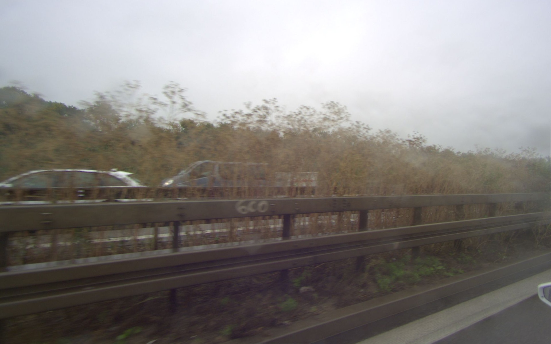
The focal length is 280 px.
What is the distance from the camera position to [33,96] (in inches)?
859

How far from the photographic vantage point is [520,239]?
6.27 m

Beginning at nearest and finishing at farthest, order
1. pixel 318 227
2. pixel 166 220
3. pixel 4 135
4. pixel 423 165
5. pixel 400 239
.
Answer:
1. pixel 166 220
2. pixel 400 239
3. pixel 318 227
4. pixel 423 165
5. pixel 4 135

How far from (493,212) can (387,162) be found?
3.45 m

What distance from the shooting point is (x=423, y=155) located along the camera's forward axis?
536 centimetres

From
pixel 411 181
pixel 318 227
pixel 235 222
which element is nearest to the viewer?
pixel 235 222

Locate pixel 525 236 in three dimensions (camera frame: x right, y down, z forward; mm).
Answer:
(5726, 1384, 6529)

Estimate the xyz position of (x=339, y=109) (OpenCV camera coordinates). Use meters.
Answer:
(0.88, -0.89, 4.02)

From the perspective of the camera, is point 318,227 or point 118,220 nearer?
point 118,220

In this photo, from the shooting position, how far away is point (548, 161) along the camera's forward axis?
308 inches

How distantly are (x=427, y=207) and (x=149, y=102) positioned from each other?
513cm

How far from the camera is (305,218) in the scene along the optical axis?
173 inches

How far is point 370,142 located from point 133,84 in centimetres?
326

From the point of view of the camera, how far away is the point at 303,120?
4194mm

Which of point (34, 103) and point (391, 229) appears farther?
point (34, 103)

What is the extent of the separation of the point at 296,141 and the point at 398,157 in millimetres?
1895

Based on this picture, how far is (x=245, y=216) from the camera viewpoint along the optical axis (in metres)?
3.21

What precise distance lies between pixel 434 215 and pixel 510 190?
10.6 ft

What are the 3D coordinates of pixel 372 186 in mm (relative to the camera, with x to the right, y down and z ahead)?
(1666, 210, 4985)

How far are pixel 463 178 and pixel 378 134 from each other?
2024 millimetres

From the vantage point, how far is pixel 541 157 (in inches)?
348

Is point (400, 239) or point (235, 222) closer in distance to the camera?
point (235, 222)

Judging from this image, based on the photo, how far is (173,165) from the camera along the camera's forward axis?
10.3 ft
